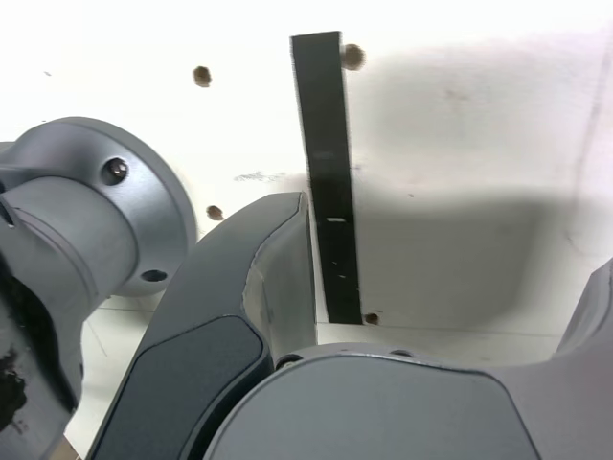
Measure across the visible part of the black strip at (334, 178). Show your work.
Real span ~ 1.8 cm
Endpoints: (310, 180), (349, 177)
Span in the image = sqrt((349 - 310)**2 + (180 - 177)**2) = 39 px
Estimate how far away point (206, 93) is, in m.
0.162
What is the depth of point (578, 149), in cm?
14.4
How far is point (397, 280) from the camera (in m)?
0.192
